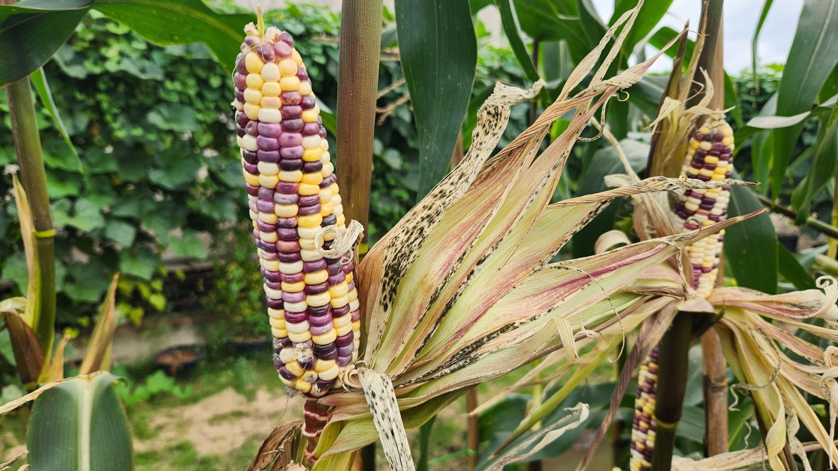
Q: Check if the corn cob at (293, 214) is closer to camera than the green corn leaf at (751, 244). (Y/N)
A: Y
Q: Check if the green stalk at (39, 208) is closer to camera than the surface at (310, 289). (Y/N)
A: N
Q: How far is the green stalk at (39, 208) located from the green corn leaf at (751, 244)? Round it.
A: 59 cm
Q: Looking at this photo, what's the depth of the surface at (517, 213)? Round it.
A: 32 cm
